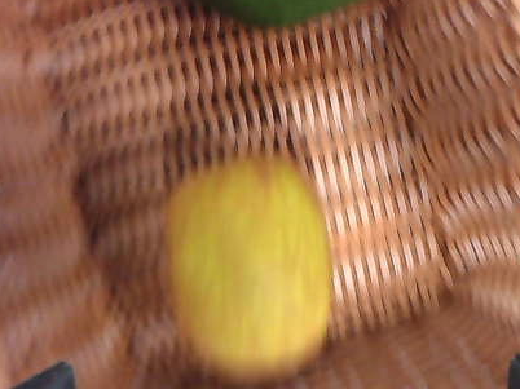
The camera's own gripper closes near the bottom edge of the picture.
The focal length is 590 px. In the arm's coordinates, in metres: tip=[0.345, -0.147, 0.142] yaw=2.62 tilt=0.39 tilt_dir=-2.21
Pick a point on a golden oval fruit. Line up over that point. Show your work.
Golden oval fruit: at (249, 265)
Spot straight below the gripper: (287, 333)
Offset right in the image ≈ -0.012 m
Offset up in the image ≈ 0.022 m
Image right, in the arm's axes = (cos(yaw), sin(yaw)) = (cos(2.62), sin(2.62)) = (-0.867, 0.498)
Image up, in the arm's axes = (-sin(yaw), cos(yaw)) = (-0.498, -0.867)
Move = offset right · image right + offset up · image up = -0.012 · (-0.867, 0.498) + 0.022 · (-0.498, -0.867) = (-0.001, -0.025) m
Target = tip + move = (0.345, -0.147) + (-0.001, -0.025) = (0.344, -0.172) m
Distance to move = √((-0.001)² + (-0.025)²) = 0.025 m
Lined up already (within 0.02 m)? 0.025 ≥ 0.02, so no
